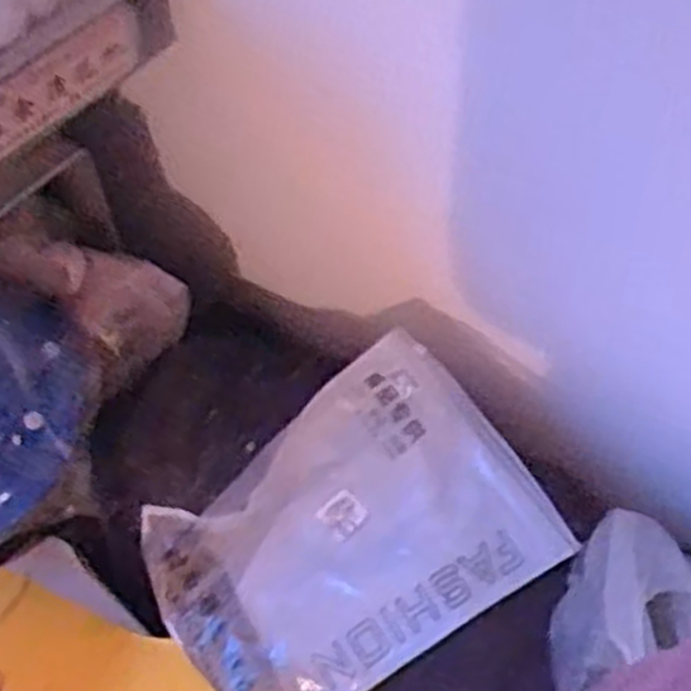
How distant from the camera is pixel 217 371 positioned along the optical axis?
905mm

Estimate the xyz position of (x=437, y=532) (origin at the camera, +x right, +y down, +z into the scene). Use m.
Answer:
(0.066, 0.134, 0.684)

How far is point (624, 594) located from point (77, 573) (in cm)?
50.8

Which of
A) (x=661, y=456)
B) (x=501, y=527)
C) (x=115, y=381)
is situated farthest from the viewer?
(x=115, y=381)

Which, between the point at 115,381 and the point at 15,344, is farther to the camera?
the point at 115,381

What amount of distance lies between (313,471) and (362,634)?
13.0cm

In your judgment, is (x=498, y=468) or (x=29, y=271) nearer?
(x=498, y=468)

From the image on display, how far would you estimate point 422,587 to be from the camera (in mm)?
667

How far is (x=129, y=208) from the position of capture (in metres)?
0.890

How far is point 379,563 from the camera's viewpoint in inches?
27.21

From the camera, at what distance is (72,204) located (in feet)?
2.813

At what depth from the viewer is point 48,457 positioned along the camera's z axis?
0.810m

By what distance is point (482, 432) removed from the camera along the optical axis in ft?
2.346

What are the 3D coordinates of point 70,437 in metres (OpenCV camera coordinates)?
(-0.232, 0.078, 0.823)

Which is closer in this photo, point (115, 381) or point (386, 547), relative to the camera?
point (386, 547)

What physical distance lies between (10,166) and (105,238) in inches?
4.16

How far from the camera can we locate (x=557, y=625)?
0.629m

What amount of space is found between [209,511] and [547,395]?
294mm

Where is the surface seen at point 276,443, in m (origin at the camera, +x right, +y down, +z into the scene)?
(-0.053, 0.076, 0.747)

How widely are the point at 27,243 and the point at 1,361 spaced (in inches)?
4.61

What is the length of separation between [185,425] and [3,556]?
193mm

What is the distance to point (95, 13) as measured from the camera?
27.71 inches

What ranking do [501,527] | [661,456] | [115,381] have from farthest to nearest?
[115,381] → [661,456] → [501,527]
